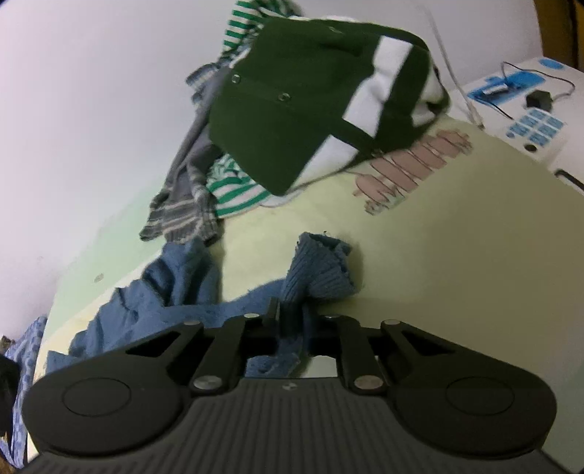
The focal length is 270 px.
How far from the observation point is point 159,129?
16.91 inches

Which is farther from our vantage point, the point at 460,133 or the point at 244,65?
the point at 244,65

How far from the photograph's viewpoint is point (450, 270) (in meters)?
0.14

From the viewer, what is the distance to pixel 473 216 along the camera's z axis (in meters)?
0.16

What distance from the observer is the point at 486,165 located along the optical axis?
178 mm

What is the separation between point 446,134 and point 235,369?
10.29 inches

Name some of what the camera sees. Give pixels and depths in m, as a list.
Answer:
- dark green jacket (310, 101): 0.233 m
- ribbed cuff (318, 262): 0.140 m

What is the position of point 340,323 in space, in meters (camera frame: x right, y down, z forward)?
(0.017, 0.030, 0.091)

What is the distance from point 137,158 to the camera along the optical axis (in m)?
0.45

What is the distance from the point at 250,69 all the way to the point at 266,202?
161mm

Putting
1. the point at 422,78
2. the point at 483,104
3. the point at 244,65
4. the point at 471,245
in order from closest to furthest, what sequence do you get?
1. the point at 471,245
2. the point at 422,78
3. the point at 244,65
4. the point at 483,104

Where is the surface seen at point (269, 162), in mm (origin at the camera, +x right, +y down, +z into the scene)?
(-23, -74, 264)

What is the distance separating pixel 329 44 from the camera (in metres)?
0.22

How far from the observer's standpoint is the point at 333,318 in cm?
9.7

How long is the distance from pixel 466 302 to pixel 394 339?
86 mm

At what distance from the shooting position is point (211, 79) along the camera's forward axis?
1.159ft

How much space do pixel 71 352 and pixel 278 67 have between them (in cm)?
42.4

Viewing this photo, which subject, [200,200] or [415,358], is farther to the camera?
[200,200]
